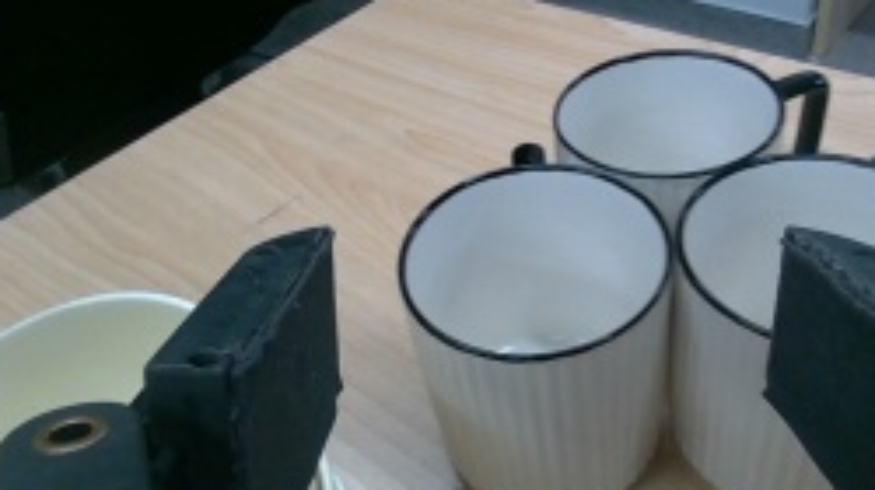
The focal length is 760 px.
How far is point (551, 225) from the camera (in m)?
0.28
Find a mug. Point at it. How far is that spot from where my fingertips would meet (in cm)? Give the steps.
Where the fingertips would meet: at (551, 275), depth ≈ 11.2 cm
Mug: at (537, 253), depth ≈ 28.5 cm
Forward = object depth - fingertip depth = 28.5 - 11.2 = 17.3 cm
Right of the fingertips ≈ 0.8 cm
Down from the fingertips ≈ 0.2 cm
Total distance = sqrt(forward^2 + right^2 + down^2) = sqrt(17.3^2 + 0.8^2 + 0.2^2) = 17.3 cm
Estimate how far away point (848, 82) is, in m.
0.46
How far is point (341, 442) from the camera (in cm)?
30.9
